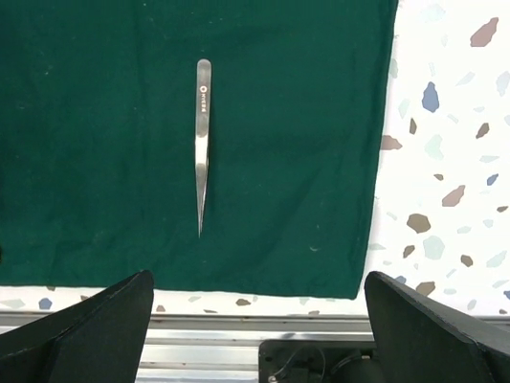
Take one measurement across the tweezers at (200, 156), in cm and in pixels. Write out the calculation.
Real size ≈ 13.6 cm
Opposite edges: (198, 234), (204, 59)
Size in pixels = √((204 - 198)² + (234 - 59)²) = 175 px
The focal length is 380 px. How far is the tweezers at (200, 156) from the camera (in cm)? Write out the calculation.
Distance from the camera = focal length · real size / size in pixels = 380 · 13.6 / 175 = 29.5 cm
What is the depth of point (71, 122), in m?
0.292
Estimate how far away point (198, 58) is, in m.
0.273
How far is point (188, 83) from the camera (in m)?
0.280
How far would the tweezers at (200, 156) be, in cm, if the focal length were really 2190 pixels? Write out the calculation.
Distance from the camera = focal length · real size / size in pixels = 2190 · 13.6 / 175 = 170.2 cm
